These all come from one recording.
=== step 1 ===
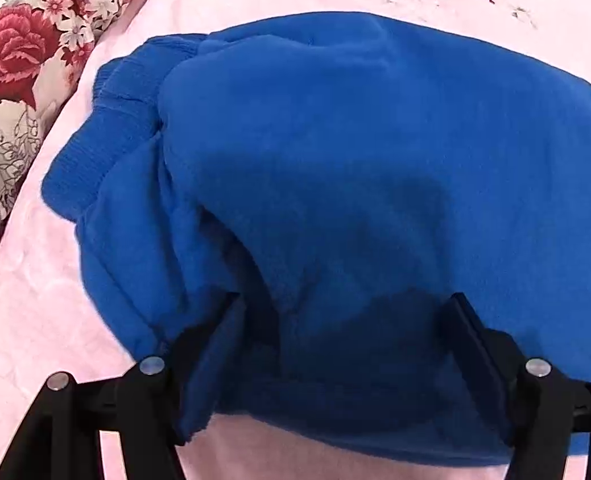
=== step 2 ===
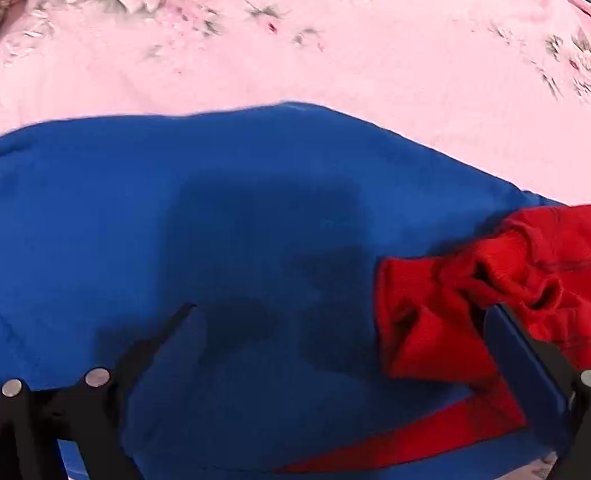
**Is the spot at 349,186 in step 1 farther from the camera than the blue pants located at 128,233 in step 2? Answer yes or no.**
no

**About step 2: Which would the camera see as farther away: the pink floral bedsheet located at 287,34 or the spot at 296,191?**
the pink floral bedsheet located at 287,34

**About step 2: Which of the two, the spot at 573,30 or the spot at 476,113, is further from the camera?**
the spot at 573,30

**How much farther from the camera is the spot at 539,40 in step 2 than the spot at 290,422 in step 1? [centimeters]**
19.3cm

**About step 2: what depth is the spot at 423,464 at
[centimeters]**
about 12.4cm

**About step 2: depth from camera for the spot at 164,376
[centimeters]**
about 8.7cm

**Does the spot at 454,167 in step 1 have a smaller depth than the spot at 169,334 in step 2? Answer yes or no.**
no

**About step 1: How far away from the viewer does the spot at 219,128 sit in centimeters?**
about 11.2cm

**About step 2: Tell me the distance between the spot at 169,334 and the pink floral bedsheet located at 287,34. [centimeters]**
about 23.0cm

